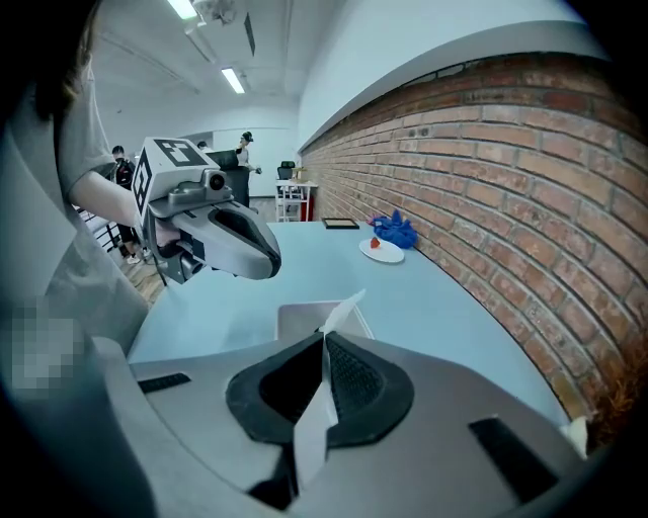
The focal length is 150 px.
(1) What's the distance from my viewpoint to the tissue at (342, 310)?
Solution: about 120 mm
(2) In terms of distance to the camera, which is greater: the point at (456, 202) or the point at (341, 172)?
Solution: the point at (341, 172)
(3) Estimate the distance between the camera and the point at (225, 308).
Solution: about 256 mm
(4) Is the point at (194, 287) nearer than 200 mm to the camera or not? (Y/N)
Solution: N
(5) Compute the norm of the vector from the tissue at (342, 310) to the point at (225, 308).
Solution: about 255 mm
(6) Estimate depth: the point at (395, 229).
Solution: about 554 mm
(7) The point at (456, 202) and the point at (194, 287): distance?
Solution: about 747 mm
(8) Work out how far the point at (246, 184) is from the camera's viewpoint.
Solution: about 1196 mm
